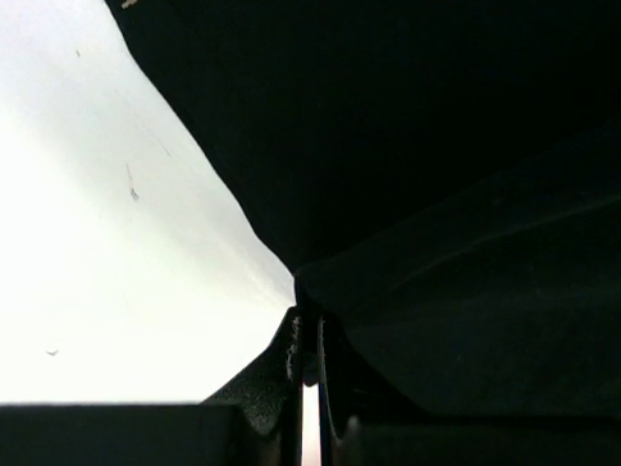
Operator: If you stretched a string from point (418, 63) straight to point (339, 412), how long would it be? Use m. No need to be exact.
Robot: 0.12 m.
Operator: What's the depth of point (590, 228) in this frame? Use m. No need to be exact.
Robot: 0.16 m.
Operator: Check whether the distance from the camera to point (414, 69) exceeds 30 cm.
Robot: No.
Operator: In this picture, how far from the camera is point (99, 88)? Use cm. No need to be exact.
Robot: 20 cm.
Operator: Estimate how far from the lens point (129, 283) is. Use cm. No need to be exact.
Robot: 24 cm.
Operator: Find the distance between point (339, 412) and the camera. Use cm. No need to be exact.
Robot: 7 cm.
